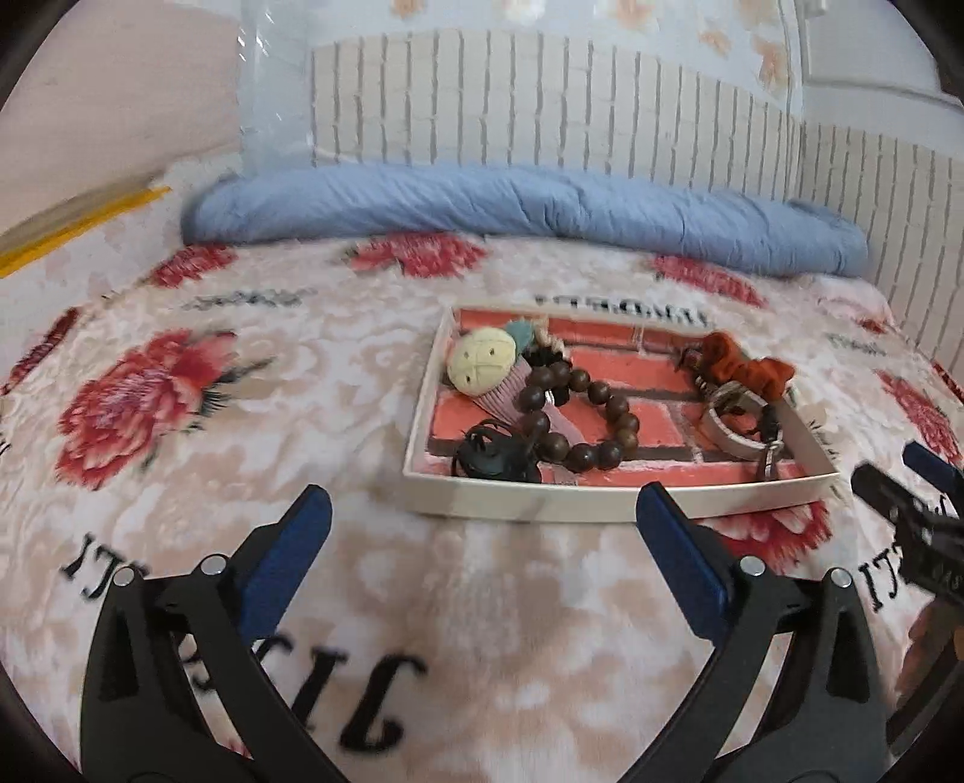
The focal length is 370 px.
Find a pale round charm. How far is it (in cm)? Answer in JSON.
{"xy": [483, 357], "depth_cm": 26.4}
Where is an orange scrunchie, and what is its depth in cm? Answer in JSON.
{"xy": [768, 376], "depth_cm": 25.0}
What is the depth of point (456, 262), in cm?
59.9
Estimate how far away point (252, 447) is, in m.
0.23
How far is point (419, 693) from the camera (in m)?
0.12
